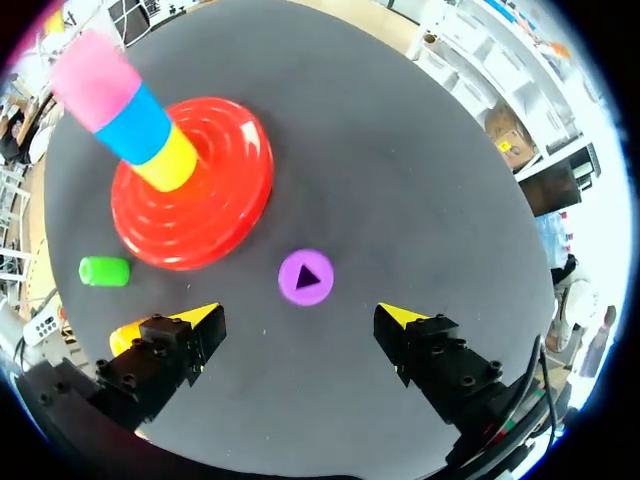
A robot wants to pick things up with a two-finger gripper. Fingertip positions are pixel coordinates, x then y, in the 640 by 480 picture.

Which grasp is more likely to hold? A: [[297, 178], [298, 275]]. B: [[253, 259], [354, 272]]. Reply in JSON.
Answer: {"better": "B", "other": "finger_hits_object"}

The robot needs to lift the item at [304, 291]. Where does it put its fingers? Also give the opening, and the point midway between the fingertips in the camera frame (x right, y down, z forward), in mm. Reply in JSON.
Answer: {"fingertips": [[267, 274], [339, 276]], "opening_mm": 50, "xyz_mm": [-3, 29, 144]}

